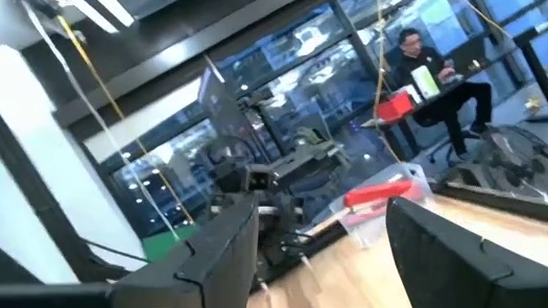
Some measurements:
Give the 3D distance separating the spot at [146, 167] and the spot at [505, 227]. Round it. Reply in plain English.
My estimate is 3.9m.

Work out how far the spot at [84, 156] is from the camera's viewpoint. Round it. Reply in plain English.
I'd say 3.8m.

I want to know how far the spot at [150, 74] is from the spot at [17, 202]. Round it. Reply in plain English.
I'd say 1.8m.

camera to the spot at [197, 143] distance pls
Round it. Reply in plain English.
3.9m, roughly.

Let me know whether the spot at [17, 202] is farther from the camera than 5.5m.
No

Give me the direct distance from the spot at [84, 156] to the spot at [133, 216]. Round it. Reply in plain English.
About 0.9m.

